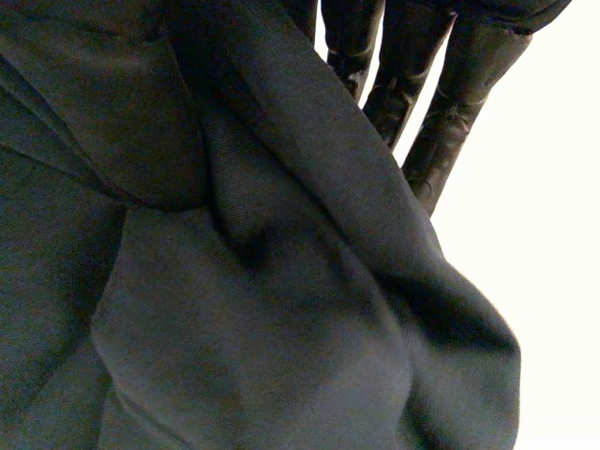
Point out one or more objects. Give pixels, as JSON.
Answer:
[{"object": "dark cloth", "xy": [233, 281]}]

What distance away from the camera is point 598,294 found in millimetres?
379

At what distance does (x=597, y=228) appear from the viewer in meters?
0.386
